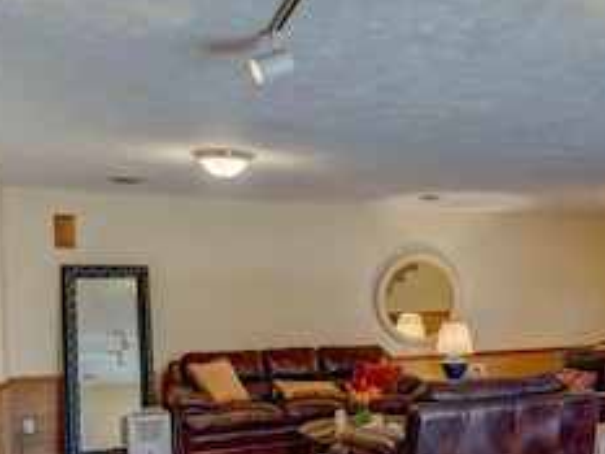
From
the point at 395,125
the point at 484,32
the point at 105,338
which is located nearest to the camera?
the point at 484,32

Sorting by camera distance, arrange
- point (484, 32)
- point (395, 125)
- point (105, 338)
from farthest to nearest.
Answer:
point (105, 338), point (395, 125), point (484, 32)

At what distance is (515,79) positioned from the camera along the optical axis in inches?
139

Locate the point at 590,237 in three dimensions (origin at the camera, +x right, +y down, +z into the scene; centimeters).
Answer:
(354, 10, 910)

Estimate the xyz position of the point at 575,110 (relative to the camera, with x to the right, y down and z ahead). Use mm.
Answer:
(1454, -632, 4017)

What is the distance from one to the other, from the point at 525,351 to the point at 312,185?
363cm

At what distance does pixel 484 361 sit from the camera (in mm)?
8428

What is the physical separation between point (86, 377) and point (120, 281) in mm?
874

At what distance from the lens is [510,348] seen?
8.68 m

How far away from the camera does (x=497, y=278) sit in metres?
8.65

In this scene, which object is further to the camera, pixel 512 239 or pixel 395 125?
pixel 512 239

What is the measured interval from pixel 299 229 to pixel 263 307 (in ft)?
2.80

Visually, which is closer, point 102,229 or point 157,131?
point 157,131

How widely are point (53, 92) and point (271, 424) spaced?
11.2 feet

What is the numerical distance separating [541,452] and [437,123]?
193 centimetres

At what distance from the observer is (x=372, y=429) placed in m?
3.98

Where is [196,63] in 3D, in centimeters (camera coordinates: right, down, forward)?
(-41, -67, 354)

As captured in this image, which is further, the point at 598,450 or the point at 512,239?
the point at 512,239

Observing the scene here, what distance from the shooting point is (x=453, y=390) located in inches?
143

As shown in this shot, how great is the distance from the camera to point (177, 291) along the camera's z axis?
758cm

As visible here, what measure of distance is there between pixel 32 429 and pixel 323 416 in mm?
2474

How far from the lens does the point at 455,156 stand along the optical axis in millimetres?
5409

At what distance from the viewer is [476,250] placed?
860cm
